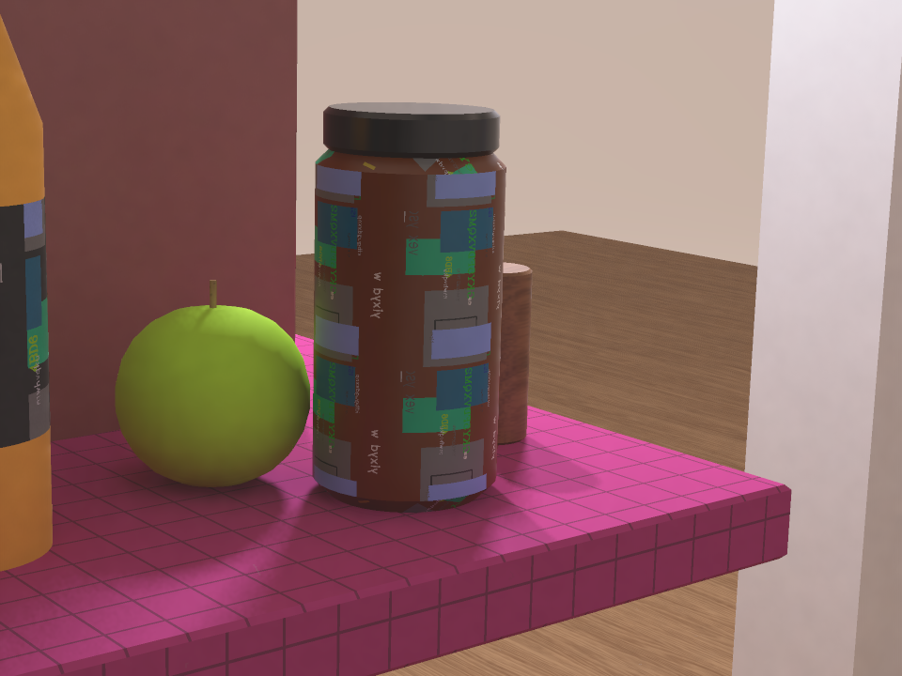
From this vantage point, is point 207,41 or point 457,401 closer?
point 457,401

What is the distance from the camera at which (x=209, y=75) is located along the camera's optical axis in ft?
2.29

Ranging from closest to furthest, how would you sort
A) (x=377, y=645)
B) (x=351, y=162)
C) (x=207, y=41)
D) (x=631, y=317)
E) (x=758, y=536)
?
(x=377, y=645)
(x=351, y=162)
(x=758, y=536)
(x=207, y=41)
(x=631, y=317)

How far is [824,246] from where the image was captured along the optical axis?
200.0cm

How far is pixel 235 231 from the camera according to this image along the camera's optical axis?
0.72 meters

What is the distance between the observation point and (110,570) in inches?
20.86

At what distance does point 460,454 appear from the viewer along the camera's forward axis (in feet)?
1.94

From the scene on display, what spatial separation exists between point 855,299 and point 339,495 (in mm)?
1471

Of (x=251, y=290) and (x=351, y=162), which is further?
(x=251, y=290)

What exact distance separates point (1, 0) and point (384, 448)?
225mm

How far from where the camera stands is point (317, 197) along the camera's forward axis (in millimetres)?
592

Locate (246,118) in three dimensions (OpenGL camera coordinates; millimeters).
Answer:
(-87, 93, -713)

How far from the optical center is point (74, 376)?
67.8 centimetres

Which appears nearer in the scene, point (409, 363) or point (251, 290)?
point (409, 363)

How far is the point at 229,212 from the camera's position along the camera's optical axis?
71.6 centimetres

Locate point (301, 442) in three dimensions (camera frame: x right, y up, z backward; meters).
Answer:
(-0.061, -0.043, -0.684)

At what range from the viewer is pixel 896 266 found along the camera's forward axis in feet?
6.40

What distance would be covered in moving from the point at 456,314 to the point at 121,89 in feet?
0.61

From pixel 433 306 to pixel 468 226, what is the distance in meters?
0.03

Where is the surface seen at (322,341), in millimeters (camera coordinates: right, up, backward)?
(-46, -1, -595)

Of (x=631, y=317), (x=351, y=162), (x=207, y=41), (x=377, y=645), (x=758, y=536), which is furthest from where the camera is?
(x=631, y=317)

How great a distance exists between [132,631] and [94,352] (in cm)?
22.3
